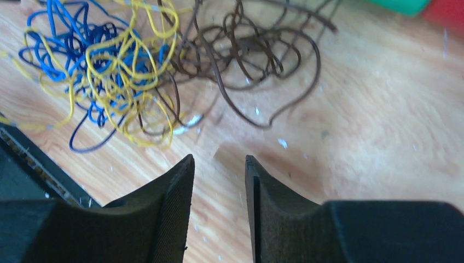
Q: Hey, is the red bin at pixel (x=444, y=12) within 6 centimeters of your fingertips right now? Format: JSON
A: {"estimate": false}
